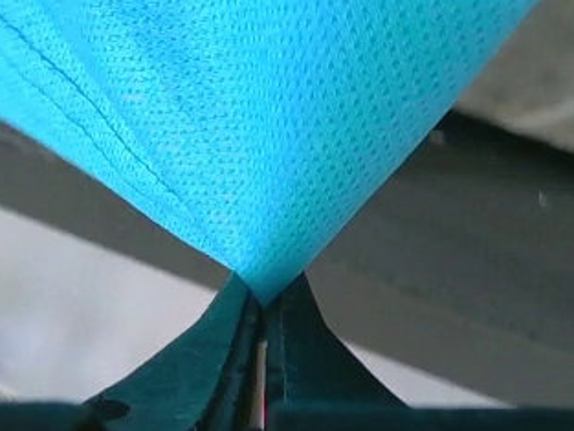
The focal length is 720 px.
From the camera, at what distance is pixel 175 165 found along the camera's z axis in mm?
115

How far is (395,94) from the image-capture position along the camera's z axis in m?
0.092

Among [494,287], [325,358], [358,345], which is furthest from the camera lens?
[358,345]

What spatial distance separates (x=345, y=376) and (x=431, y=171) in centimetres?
8.2

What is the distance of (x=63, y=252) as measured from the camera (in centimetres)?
28.3

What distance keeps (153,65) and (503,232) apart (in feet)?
0.315

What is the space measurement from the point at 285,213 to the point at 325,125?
17mm

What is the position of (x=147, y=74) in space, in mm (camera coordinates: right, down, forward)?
(-21, -21, 108)

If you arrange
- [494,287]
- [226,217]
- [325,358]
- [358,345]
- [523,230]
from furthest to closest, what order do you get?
1. [358,345]
2. [494,287]
3. [523,230]
4. [226,217]
5. [325,358]

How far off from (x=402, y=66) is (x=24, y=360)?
1.482 feet

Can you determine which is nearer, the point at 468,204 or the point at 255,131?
the point at 255,131

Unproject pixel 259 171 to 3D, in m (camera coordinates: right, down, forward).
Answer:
(-0.004, -0.006, 0.105)

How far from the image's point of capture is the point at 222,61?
0.326ft

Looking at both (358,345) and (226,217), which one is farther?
(358,345)

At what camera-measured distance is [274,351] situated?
0.097m

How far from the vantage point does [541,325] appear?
19.0 centimetres

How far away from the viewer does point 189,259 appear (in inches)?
9.41

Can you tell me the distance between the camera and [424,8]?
8.4 cm

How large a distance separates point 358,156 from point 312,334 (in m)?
0.026

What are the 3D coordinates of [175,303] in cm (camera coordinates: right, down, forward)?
(-4.4, 3.4, 28.5)

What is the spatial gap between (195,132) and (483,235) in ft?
0.292

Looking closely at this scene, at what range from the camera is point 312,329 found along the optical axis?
10.5cm

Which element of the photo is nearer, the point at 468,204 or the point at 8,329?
the point at 468,204
